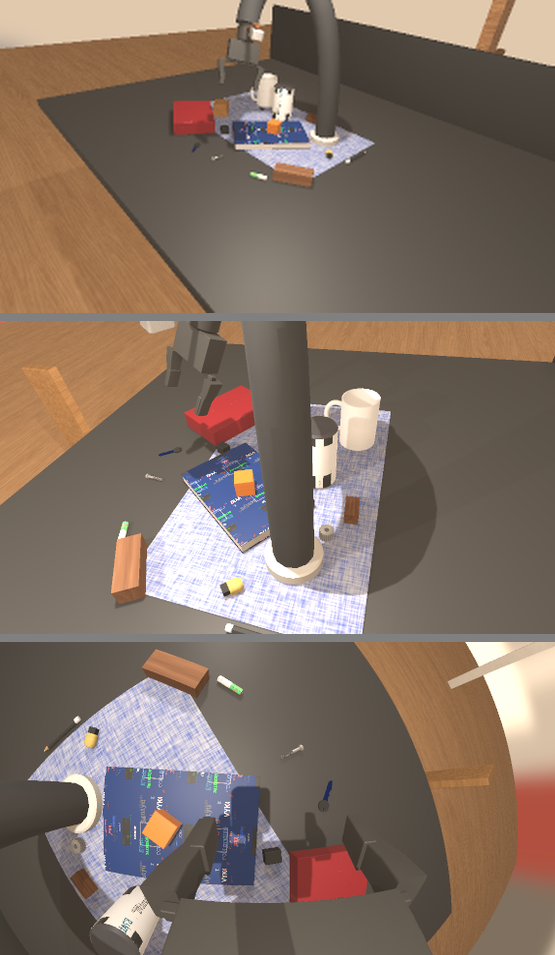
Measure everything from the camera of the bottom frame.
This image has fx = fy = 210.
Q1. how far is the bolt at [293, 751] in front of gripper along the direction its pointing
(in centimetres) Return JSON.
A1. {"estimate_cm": 19.5}

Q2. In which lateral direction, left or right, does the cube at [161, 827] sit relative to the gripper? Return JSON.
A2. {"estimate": "left"}

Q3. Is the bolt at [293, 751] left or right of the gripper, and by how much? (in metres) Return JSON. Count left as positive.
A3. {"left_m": -0.031}

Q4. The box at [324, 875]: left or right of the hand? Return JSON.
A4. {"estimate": "right"}

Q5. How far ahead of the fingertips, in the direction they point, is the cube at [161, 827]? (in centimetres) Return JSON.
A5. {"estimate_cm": 7.7}

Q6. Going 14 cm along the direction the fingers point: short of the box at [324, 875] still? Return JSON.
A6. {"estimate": false}

